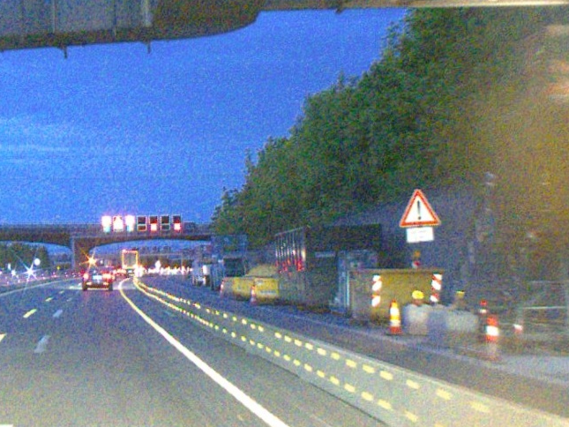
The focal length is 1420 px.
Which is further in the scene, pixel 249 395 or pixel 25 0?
pixel 25 0

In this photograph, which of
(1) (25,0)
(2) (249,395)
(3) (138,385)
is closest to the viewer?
(2) (249,395)

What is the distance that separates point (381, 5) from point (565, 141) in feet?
15.3

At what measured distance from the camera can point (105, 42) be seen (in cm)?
2430

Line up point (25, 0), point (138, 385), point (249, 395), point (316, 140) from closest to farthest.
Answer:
point (249, 395)
point (138, 385)
point (25, 0)
point (316, 140)

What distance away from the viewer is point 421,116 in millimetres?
46132

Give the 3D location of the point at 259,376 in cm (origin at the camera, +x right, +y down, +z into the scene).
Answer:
(-34, 214, 1978)

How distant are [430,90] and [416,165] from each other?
23.5ft

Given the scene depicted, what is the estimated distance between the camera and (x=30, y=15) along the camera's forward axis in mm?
23063

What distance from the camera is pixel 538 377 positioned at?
2028 cm

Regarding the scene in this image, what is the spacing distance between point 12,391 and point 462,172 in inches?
1047

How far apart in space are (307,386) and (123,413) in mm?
4137

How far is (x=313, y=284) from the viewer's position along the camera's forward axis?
4620cm

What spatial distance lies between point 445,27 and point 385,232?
743 centimetres

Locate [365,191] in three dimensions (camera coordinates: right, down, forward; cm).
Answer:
(339, -89, 6137)

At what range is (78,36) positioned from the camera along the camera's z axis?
76.9 ft

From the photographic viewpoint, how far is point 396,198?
46.9m

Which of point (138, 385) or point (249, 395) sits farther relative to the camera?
point (138, 385)

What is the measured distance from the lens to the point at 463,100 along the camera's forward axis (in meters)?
45.3

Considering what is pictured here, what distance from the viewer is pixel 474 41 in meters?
45.8

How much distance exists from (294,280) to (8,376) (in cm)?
3072

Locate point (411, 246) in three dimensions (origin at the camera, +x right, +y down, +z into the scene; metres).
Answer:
(4.01, 1.02, 46.40)
